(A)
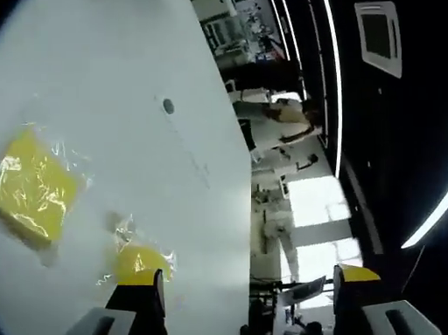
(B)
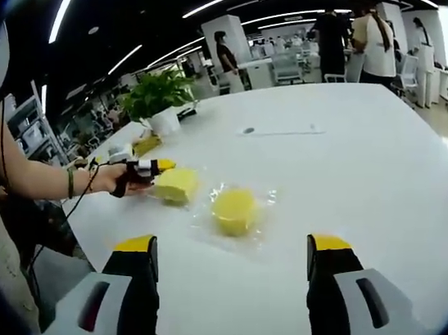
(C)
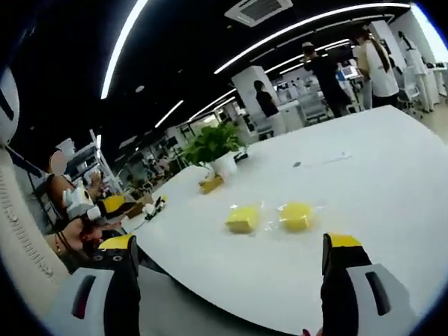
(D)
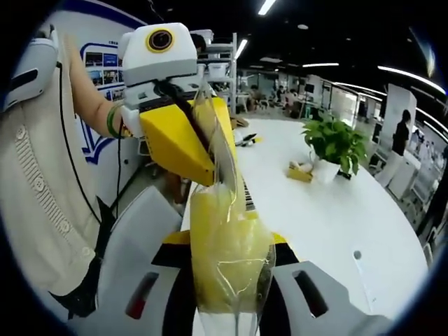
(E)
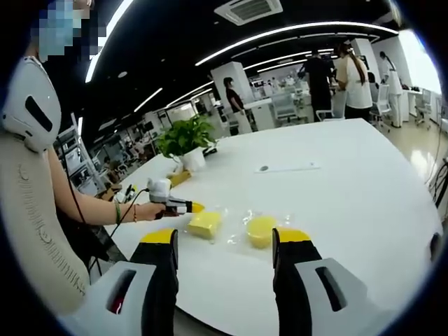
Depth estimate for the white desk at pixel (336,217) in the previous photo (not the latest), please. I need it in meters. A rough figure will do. approx. 0.4 m
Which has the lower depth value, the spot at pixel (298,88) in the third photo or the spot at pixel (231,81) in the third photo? the spot at pixel (298,88) in the third photo
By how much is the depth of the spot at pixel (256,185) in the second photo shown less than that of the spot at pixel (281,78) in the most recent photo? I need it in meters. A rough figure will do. 5.0 m
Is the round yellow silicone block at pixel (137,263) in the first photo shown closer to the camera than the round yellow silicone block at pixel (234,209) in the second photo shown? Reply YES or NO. YES
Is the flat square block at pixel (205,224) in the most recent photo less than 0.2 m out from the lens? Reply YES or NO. NO
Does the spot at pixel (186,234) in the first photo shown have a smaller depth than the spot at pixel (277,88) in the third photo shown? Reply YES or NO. YES
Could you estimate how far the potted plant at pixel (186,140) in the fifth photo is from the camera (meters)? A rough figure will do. approx. 0.8 m
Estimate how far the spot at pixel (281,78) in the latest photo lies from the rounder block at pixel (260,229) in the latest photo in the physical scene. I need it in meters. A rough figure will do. approx. 6.9 m
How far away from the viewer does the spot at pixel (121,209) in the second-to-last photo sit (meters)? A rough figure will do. approx. 1.4 m
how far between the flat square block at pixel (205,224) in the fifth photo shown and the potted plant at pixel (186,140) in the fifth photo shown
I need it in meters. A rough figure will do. approx. 0.5 m
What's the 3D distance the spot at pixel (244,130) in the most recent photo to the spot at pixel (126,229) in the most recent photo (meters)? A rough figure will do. approx. 3.2 m
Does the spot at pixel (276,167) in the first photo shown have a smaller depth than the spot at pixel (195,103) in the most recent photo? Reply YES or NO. YES
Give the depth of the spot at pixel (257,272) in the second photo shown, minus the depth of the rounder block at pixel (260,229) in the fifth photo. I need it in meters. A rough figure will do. -0.1 m
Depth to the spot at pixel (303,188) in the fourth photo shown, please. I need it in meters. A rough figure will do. approx. 0.6 m
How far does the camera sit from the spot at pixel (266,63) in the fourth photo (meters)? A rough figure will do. approx. 4.7 m
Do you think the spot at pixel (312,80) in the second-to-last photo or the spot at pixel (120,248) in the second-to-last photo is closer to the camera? the spot at pixel (120,248) in the second-to-last photo
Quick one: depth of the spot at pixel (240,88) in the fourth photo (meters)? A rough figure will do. approx. 5.4 m
